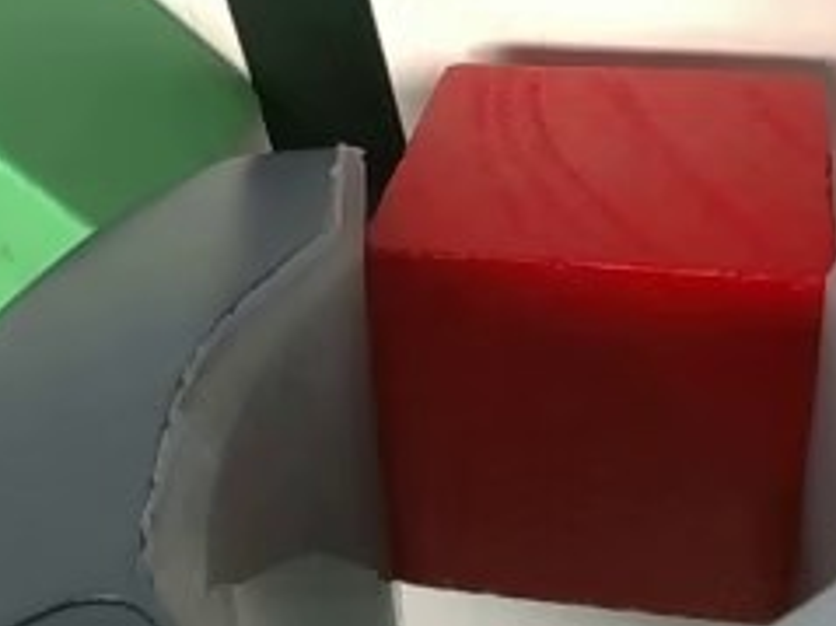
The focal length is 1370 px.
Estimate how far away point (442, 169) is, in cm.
12.8
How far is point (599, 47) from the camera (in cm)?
15.6
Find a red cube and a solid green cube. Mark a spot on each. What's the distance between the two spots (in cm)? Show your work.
Red cube: pixel (599, 239), depth ≈ 11.6 cm
Solid green cube: pixel (1, 96), depth ≈ 14.3 cm
Gap across the image ≈ 6.0 cm
Depth gap = 14.3 - 11.6 = 2.7 cm
Total distance = √(gap across the image² + depth gap²) = √(6.0² + 2.7²) = 6.6 cm
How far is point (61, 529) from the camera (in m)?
0.079
